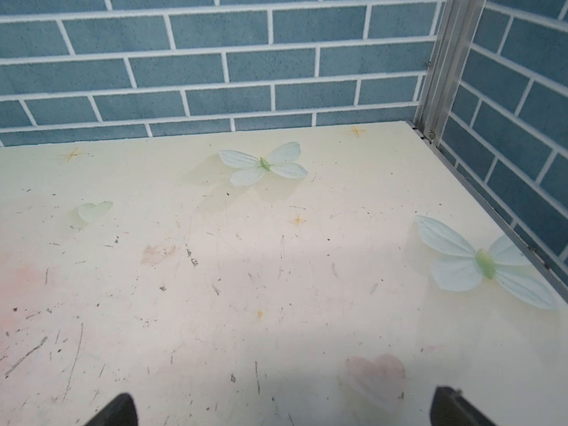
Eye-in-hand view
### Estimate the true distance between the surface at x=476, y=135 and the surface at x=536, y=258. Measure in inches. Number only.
6.5

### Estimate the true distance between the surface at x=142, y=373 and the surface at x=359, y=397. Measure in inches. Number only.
5.4

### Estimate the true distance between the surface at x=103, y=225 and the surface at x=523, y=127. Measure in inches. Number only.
17.8

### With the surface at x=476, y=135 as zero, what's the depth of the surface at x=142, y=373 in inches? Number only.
-8.8

